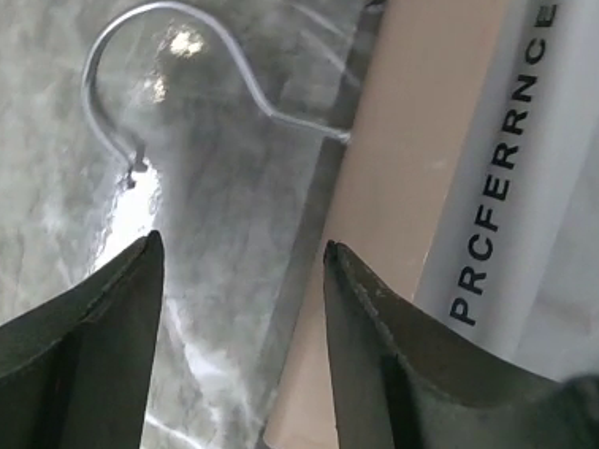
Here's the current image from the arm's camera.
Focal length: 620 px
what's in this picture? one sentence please two dark gripper fingers reach over a shiny grey surface, with a curved metal hook and a tan and whitish-grey object with black lettering on it.
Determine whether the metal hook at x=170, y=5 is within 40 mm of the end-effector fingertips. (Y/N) N
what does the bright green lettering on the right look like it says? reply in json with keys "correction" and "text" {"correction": "the lettering is black, not bright green", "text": "PRCFERRNCE"}
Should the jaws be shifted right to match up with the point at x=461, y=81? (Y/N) Y
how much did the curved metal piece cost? i can't tell its price from a photo.
